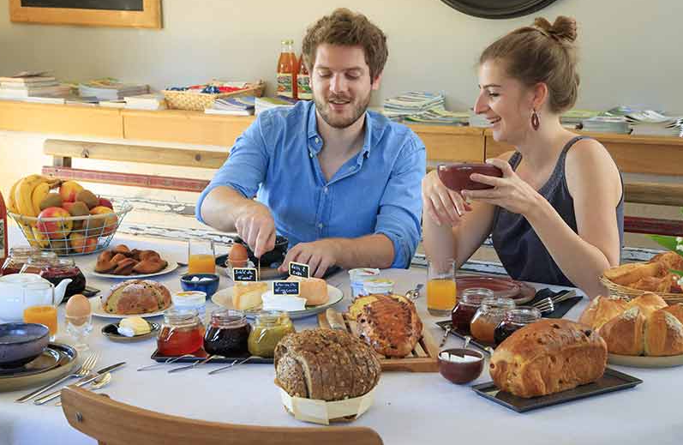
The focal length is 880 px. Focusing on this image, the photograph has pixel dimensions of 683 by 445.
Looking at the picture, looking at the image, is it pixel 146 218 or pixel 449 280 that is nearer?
pixel 449 280

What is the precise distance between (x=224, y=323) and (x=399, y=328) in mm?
310

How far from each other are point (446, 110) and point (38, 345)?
100 inches

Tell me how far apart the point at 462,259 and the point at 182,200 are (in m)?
2.23

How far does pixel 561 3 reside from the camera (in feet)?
11.5

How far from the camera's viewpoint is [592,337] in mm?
1450

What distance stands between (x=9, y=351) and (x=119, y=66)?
3213 mm

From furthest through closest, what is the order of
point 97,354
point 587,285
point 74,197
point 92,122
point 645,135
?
1. point 92,122
2. point 645,135
3. point 74,197
4. point 587,285
5. point 97,354

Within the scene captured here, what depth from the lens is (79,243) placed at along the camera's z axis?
90.7 inches

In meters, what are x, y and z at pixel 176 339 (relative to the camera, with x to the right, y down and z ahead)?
(-0.29, 0.21, 1.57)

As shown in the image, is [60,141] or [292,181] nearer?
[292,181]

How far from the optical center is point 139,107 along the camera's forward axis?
160 inches

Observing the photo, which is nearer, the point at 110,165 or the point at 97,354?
the point at 97,354

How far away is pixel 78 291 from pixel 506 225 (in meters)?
1.13

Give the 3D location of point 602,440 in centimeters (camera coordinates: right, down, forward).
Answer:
(37, 31, 126)

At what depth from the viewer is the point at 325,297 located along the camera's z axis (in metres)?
1.84

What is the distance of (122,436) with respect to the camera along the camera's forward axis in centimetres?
106

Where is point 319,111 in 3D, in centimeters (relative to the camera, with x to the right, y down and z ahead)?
(-7, -33, 258)

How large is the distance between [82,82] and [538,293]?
3.12 metres

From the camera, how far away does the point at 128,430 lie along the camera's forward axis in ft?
3.46

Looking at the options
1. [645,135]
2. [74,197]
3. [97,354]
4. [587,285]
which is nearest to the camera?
[97,354]

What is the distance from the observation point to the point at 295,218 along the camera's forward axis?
2.60m

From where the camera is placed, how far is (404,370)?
152 cm
